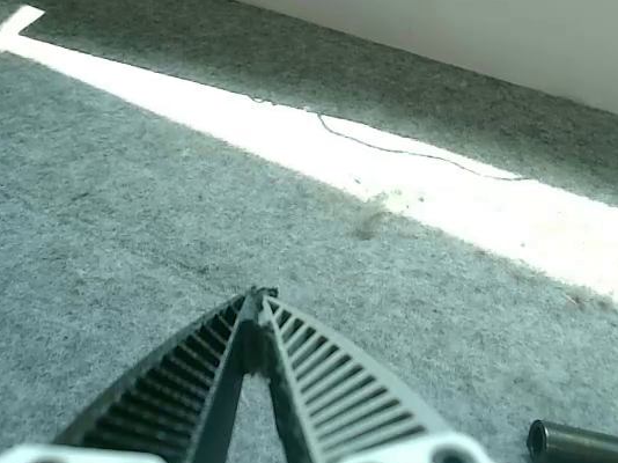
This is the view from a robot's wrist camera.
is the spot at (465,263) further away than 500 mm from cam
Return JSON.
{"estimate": false}
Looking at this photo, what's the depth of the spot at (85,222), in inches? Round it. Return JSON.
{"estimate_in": 11}
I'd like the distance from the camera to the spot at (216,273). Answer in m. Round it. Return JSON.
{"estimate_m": 0.27}
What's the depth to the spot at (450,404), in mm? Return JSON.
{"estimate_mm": 238}
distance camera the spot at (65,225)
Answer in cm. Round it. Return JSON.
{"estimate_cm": 28}
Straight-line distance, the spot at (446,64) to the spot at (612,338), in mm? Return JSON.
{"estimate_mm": 269}
